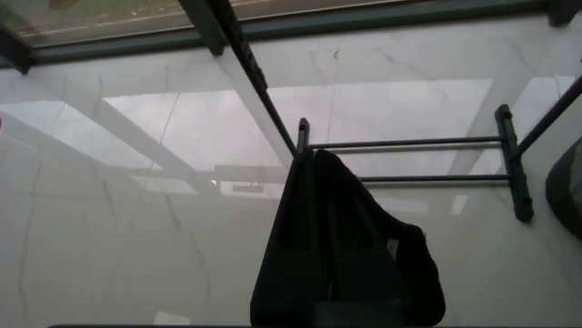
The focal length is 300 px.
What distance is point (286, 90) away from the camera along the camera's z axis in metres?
1.333

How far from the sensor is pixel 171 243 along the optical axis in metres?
1.156

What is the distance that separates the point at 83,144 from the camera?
60.01 inches

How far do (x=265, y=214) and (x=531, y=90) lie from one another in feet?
3.502

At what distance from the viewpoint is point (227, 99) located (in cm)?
140.2

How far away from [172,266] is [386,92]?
108.3cm

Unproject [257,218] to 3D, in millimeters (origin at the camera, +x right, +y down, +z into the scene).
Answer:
(-113, 203, 1115)

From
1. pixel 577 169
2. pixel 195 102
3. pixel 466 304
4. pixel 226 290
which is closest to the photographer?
pixel 577 169

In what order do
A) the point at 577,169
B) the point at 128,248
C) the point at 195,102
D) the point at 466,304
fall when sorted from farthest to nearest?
the point at 195,102 > the point at 128,248 > the point at 466,304 > the point at 577,169

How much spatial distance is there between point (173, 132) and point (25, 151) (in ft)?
3.081

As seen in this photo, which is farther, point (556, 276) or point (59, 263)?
point (59, 263)

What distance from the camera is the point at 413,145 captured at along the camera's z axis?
42.14 inches

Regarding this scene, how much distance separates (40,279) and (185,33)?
52.76 inches

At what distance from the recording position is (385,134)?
112.9cm

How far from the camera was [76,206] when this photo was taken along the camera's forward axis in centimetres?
135.7

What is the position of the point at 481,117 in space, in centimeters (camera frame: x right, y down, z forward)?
(70.3, -17.1, 106.2)

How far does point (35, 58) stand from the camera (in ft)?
6.337

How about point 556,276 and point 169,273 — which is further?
point 169,273

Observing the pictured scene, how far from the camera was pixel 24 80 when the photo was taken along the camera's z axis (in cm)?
192.7

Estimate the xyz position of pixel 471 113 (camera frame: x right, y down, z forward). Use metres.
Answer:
(0.675, -0.186, 1.076)

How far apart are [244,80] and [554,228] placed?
129.0cm

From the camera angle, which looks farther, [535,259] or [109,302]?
[109,302]

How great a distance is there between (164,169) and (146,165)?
101 millimetres
